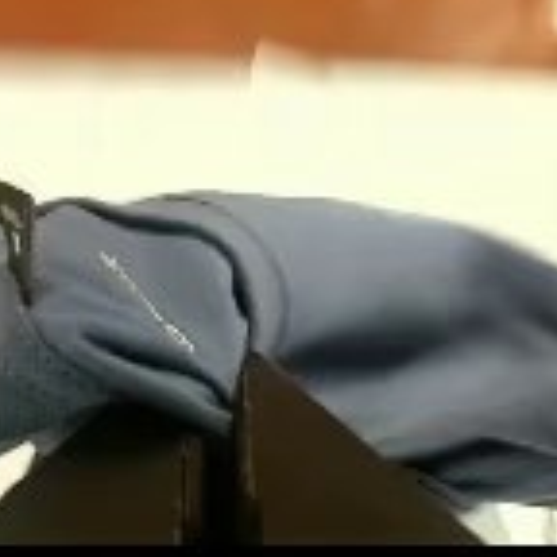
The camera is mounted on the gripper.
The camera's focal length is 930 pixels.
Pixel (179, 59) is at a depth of 820 millimetres.
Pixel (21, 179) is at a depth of 650 millimetres.
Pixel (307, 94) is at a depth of 955 millimetres.
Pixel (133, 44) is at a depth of 791 millimetres.
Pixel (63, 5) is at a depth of 737 millimetres.
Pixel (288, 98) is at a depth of 928 millimetres.
